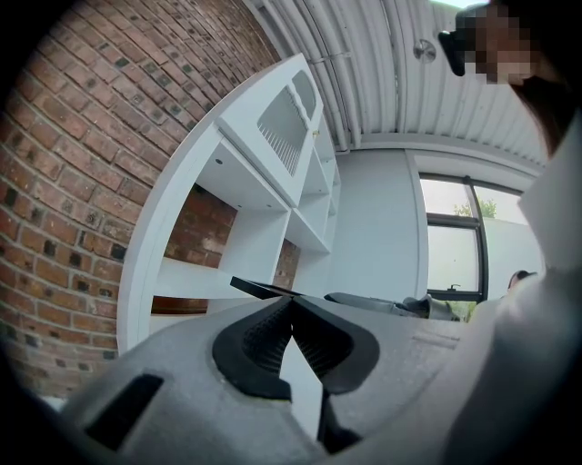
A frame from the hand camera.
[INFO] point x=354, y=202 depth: 134.8 cm.
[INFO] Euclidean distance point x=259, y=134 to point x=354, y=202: 132.7 cm.
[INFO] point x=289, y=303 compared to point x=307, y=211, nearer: Point x=289, y=303.
